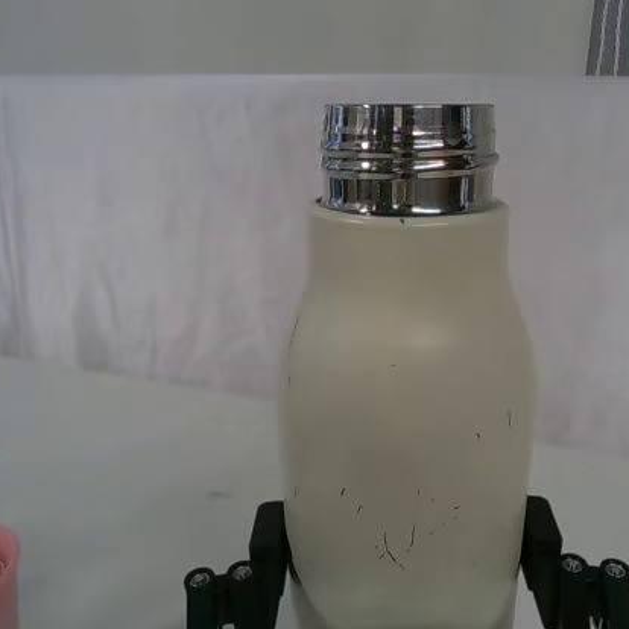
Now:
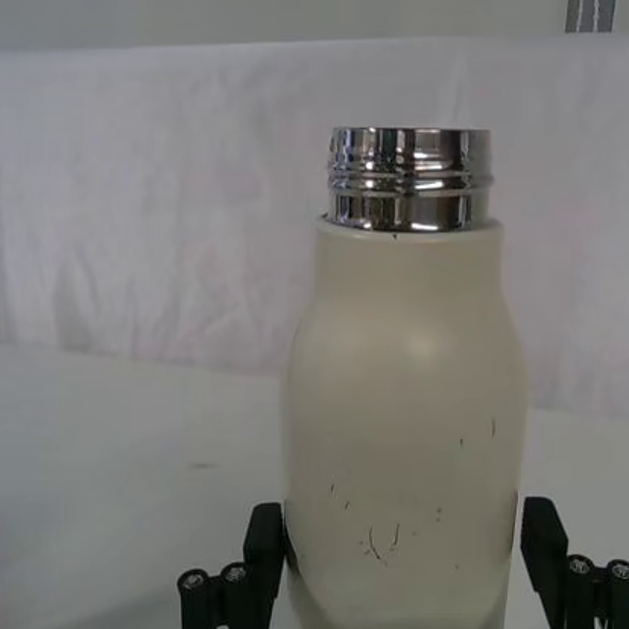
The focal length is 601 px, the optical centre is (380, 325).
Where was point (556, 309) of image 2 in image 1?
[571, 345]
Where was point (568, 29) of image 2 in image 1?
[589, 70]
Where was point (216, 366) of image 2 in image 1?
[231, 389]
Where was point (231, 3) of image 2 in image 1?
[257, 31]
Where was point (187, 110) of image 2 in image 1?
[212, 138]
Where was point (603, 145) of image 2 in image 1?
[622, 186]
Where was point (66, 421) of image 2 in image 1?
[84, 443]
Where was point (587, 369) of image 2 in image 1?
[600, 406]
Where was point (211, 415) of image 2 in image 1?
[227, 441]
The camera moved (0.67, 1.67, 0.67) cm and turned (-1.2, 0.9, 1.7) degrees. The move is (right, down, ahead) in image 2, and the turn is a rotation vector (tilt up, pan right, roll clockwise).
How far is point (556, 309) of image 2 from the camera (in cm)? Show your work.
In image 1: (571, 345)
Lens distortion: small
With the camera's turn undone = (571, 345) rotated by (1.2, -0.9, -1.7) degrees = (561, 327)
Parallax in y = 327 - 309 = 18 px
Pixels from centre = 327 - 325 = 2 px
Depth = (focal length × move down - pixels from centre × move ahead) / parallax = (601 × 1.67 - 2 × 0.67) / 18 = (1003.67 - 1.34) / 18 = 1002.33 / 18 = 55.7 cm
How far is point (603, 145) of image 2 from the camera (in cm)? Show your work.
In image 1: (622, 186)
Lens distortion: small
With the camera's turn undone = (622, 186) rotated by (1.2, -0.9, -1.7) degrees = (608, 167)
Parallax in y = 167 - 145 = 22 px
Pixels from centre = 167 - 325 = -158 px
Depth = (focal length × move down - pixels from centre × move ahead) / parallax = (601 × 1.67 - (-158) × 0.67) / 22 = (1003.67 - (-105.86)) / 22 = 1109.53 / 22 = 50.4 cm
